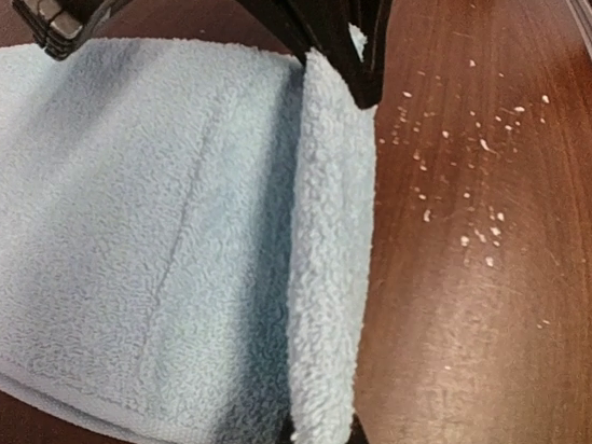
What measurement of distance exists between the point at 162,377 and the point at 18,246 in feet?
0.258

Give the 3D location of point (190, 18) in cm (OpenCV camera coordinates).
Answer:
(-6.6, -12.4, 19.3)

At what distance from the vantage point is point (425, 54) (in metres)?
0.188

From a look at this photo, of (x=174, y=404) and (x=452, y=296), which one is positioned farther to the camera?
(x=452, y=296)

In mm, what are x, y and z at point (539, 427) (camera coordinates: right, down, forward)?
(90, 77, 99)

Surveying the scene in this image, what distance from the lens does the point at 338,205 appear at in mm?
103

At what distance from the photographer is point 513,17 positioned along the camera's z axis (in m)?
0.231

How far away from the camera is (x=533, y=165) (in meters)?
0.155

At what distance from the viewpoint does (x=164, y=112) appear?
13.9 cm

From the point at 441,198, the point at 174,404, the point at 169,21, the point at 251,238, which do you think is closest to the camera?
the point at 174,404

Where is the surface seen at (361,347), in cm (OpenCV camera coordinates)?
(2.1, 4.1, 11.3)

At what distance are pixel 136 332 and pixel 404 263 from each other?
9.5cm

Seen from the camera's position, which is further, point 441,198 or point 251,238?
point 441,198

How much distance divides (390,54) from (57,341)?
20.7cm

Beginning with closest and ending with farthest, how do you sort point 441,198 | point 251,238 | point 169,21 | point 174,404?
point 174,404, point 251,238, point 441,198, point 169,21

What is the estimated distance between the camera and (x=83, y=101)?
0.141 metres

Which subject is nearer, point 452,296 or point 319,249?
point 319,249

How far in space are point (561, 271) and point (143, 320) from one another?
0.166m

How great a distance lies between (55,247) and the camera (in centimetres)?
11.4

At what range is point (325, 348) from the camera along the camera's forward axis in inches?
3.30

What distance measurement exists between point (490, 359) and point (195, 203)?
119mm

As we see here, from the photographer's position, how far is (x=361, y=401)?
0.345 ft

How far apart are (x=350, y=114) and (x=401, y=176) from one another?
1.42 inches
